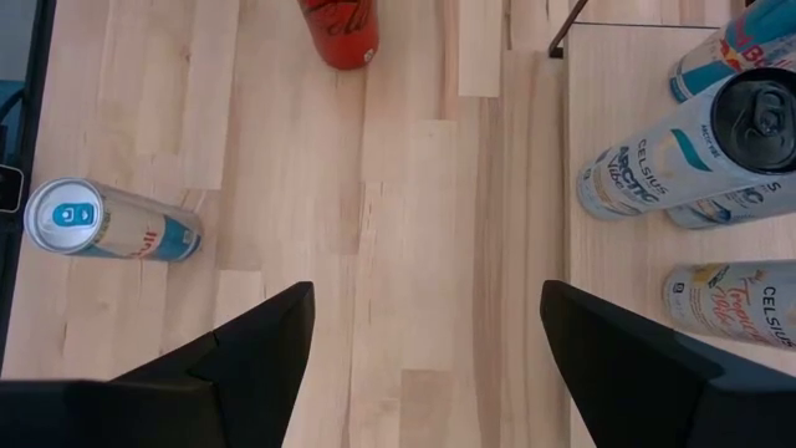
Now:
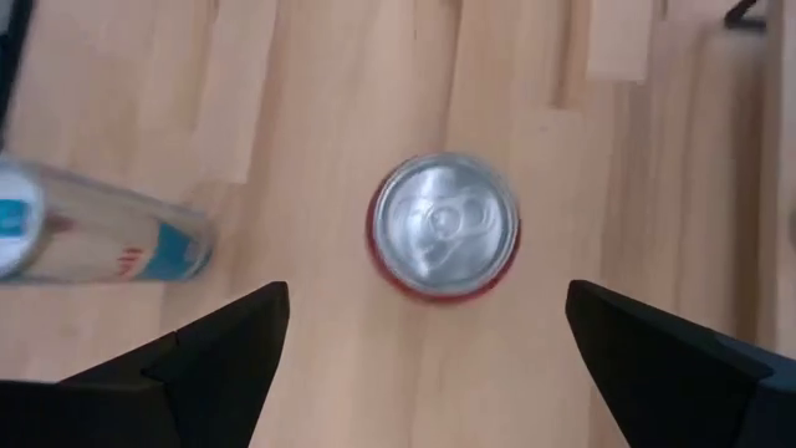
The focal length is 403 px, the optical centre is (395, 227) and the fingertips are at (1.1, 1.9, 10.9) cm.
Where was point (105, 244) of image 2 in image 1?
[135, 231]
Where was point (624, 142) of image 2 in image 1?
[487, 140]
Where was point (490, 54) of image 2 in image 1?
[391, 84]
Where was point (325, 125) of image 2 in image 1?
[275, 147]
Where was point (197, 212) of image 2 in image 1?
[188, 210]
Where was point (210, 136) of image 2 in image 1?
[192, 156]
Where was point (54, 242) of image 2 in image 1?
[107, 230]
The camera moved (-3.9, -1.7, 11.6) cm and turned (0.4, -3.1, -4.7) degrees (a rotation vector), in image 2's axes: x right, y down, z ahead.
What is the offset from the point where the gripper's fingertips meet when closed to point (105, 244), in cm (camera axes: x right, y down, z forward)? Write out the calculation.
In image 1: (135, 231)
Lens distortion: small
With the camera's turn undone = (135, 231) rotated by (-0.4, 3.1, 4.7) degrees = (165, 214)
Parallax in x = 165 − 105 = 60 px
Pixels from centre = 165 − 395 = -230 px
Depth = (focal length × move right − pixels from centre × move ahead) ÷ parallax = (403 × (-3.9) − (-230) × 11.6) ÷ 60 = (-1571.7 − (-2668)) ÷ 60 = 1096.3 ÷ 60 = 18.3 cm
Right of the camera = (x − centre x) × depth ÷ focal length = (105 − 395) × 18.3 ÷ 403 = -13.2 cm
Down from the camera = (y − centre y) × depth ÷ focal length = (244 − 227) × 18.3 ÷ 403 = 0.8 cm
Offset = (right, down, depth) − fingertips = (-13.2, 0.8, 18.3) − (1.1, 1.9, 10.9) = (-14.3, -1.1, 7.4) cm
Is that point where the fingertips would close? no
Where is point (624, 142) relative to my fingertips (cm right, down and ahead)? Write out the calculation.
In image 1: (487, 140)
Lens distortion: small
With the camera's turn undone = (487, 140) rotated by (-0.4, 3.1, 4.7) degrees = (517, 151)
Parallax in x = 517 − 624 = -107 px
Pixels from centre = 517 − 395 = 122 px
Depth = (focal length × move right − pixels from centre × move ahead) ÷ parallax = (403 × (-3.9) − 122 × 11.6) ÷ (-107) = (-1571.7 − 1415.2) ÷ (-107) = -2986.9 ÷ (-107) = 27.9 cm
Right of the camera ≈ 16.1 cm
Down from the camera ≈ -5.9 cm
Offset = (right, down, depth) − fingertips = (16.1, -5.9, 27.9) − (1.1, 1.9, 10.9) = (15.0, -7.8, 17.0) cm
Is that point where the fingertips would close? no
